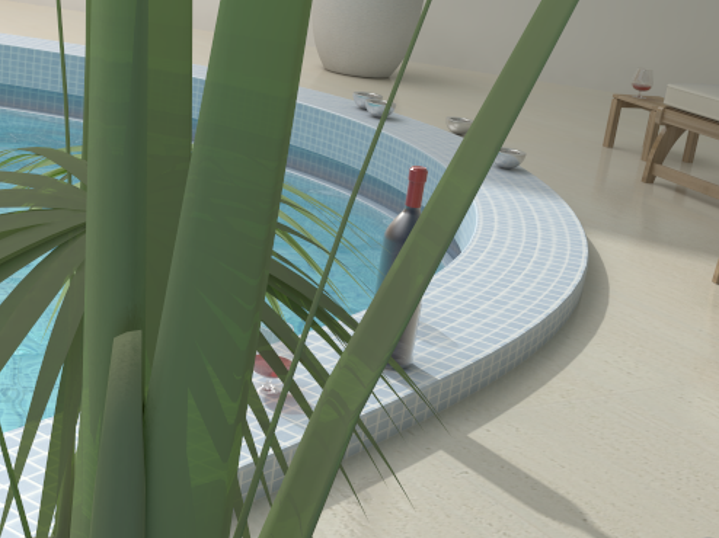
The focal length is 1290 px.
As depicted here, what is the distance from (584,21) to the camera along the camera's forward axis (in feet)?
27.3

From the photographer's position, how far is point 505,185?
15.7 ft

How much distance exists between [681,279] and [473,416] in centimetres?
158

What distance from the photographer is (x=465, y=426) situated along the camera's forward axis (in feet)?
9.03

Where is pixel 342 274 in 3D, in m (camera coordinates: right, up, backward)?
(-0.06, -0.02, -4.59)

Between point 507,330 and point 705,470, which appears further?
point 507,330

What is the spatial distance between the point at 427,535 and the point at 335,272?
7.85 feet

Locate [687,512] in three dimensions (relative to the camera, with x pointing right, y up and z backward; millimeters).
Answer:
(621, -464, -2516)

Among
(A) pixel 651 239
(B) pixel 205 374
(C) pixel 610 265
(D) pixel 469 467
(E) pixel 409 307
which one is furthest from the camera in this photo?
(A) pixel 651 239

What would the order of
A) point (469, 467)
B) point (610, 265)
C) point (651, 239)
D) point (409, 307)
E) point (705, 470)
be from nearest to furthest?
point (409, 307), point (469, 467), point (705, 470), point (610, 265), point (651, 239)

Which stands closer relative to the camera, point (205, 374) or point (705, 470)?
point (205, 374)

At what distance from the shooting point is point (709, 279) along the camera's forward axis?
13.8 ft

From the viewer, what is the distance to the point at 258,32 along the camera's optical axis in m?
0.24

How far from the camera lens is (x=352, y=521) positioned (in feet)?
7.43

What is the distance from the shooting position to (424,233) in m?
0.33

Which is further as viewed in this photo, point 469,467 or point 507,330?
point 507,330

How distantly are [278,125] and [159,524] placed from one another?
0.10 meters

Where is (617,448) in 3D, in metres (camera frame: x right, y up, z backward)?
(0.54, -0.38, -2.77)

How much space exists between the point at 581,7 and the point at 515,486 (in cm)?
624

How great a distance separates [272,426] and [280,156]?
0.33 feet

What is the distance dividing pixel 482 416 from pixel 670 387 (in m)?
0.60

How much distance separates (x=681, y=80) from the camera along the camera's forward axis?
8320 mm

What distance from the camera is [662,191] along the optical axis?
5.51 meters
